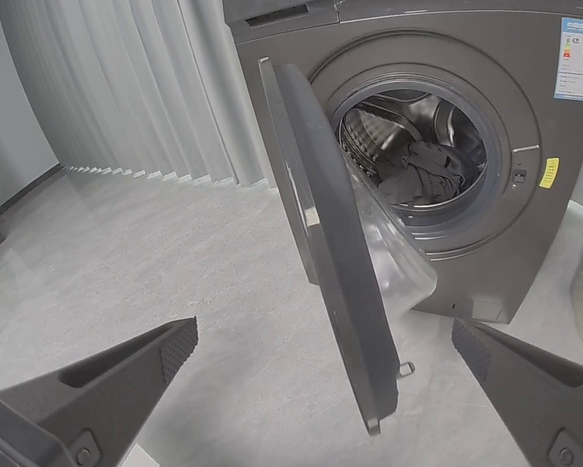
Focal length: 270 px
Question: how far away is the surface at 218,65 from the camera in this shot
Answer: approximately 1.060 meters

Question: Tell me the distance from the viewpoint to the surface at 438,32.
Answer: approximately 0.267 meters

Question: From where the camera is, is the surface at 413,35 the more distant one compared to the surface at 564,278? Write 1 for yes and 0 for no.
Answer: 0

